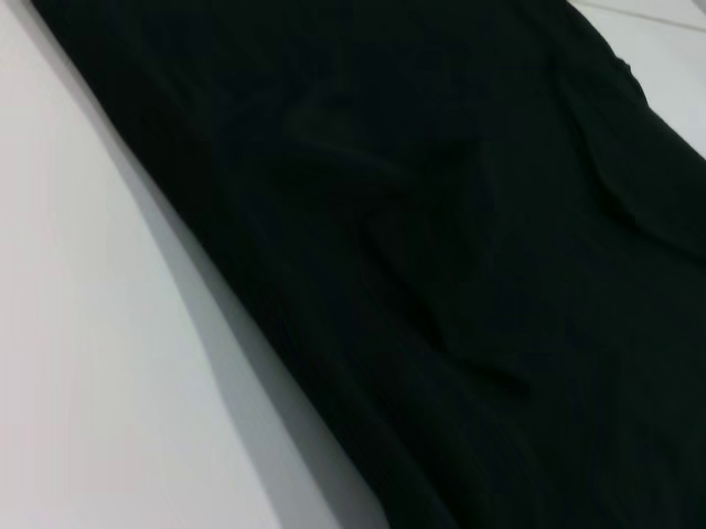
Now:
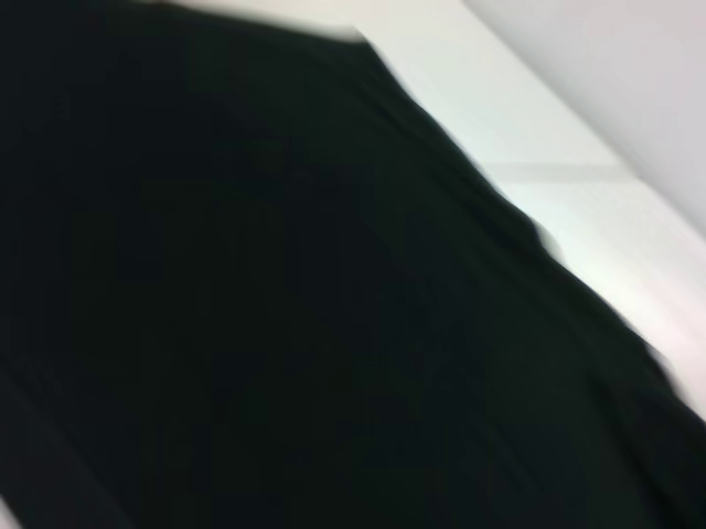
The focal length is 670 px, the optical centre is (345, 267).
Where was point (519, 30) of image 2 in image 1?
out of view
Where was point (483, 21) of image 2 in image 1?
out of view
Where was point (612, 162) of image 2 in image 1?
out of view
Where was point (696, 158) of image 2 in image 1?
out of view
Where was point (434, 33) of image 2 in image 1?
out of view
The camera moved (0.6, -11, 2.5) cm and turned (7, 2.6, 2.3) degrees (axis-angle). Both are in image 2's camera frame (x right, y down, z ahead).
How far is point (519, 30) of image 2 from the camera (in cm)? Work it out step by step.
Same point in image 1: out of view, so can't triangulate
Depth: about 100.1 cm
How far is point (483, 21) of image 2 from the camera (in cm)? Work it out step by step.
Same point in image 1: out of view, so can't triangulate
Depth: about 100.8 cm
